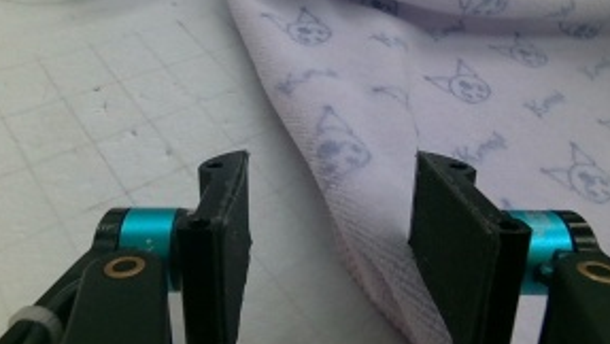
**Question:** Estimate, in the real 3D scene, the distance from the spot at pixel (579, 179) to the spot at pixel (302, 289).
[1] 268 mm
[2] 124 mm
[3] 27 mm
[4] 57 mm
**Answer:** 2

**Question:** Estimate, in the real 3D scene, the distance from the spot at pixel (113, 300) to the spot at pixel (449, 124).
[1] 80 mm
[2] 157 mm
**Answer:** 2

**Question:** Estimate, in the real 3D scene, the distance from the spot at pixel (7, 230) to the spot at pixel (285, 328).
[1] 80 mm
[2] 43 mm
**Answer:** 1

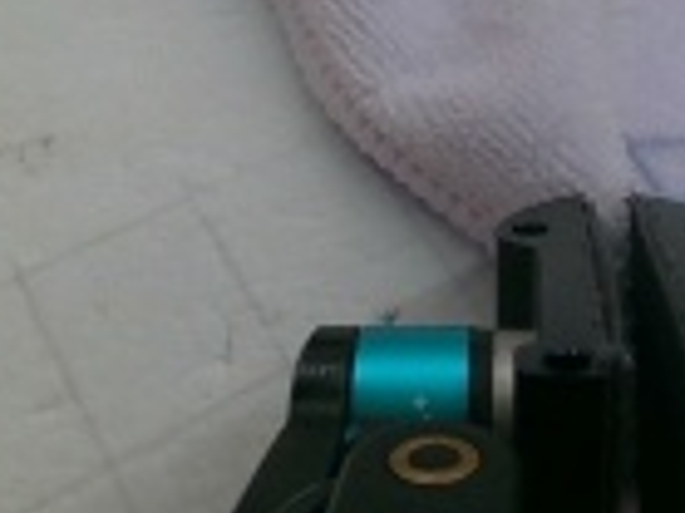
**Question:** Estimate, in the real 3D scene, the distance from the spot at pixel (490, 456) to the spot at pixel (130, 406).
[1] 34 mm
[2] 52 mm
**Answer:** 2

**Question:** Estimate, in the real 3D scene, the distance from the spot at pixel (194, 234) to the spot at pixel (569, 258).
[1] 72 mm
[2] 48 mm
[3] 108 mm
[4] 162 mm
**Answer:** 2

**Question:** Estimate, in the real 3D scene, the distance from the spot at pixel (101, 71) to the spot at pixel (278, 229).
[1] 31 mm
[2] 16 mm
[3] 117 mm
[4] 61 mm
**Answer:** 1

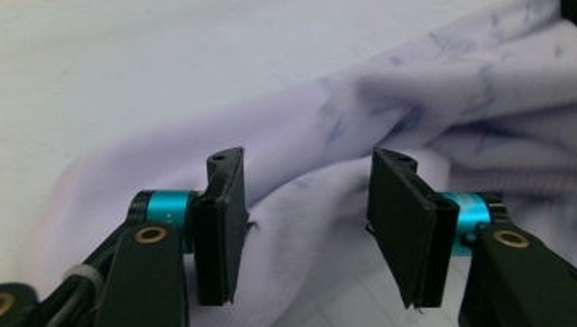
**Question:** Estimate, in the real 3D scene, the distance from the spot at pixel (138, 108) to the spot at pixel (406, 289).
[1] 58 mm
[2] 152 mm
[3] 94 mm
**Answer:** 2

**Question:** Estimate, in the real 3D scene, the distance from the spot at pixel (36, 20) to the spot at pixel (319, 302).
[1] 235 mm
[2] 128 mm
**Answer:** 1

**Question:** Estimate, in the real 3D scene, the distance from the spot at pixel (324, 60) to the spot at pixel (95, 271).
[1] 420 mm
[2] 195 mm
[3] 90 mm
**Answer:** 2

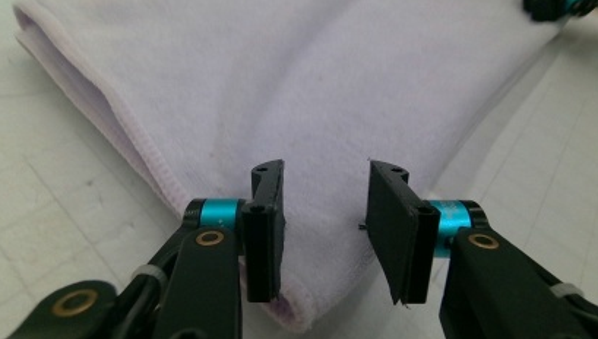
**Question:** Estimate, in the real 3D scene, the distance from the spot at pixel (456, 246) to the spot at pixel (557, 151).
[1] 470 mm
[2] 280 mm
[3] 167 mm
**Answer:** 3

**Question:** Estimate, in the real 3D scene, the distance from the spot at pixel (6, 250) to the spot at pixel (563, 110).
[1] 300 mm
[2] 169 mm
**Answer:** 1

**Question:** Estimate, in the real 3D scene, the distance from the spot at pixel (62, 196) to the spot at pixel (569, 266).
[1] 208 mm
[2] 372 mm
**Answer:** 1

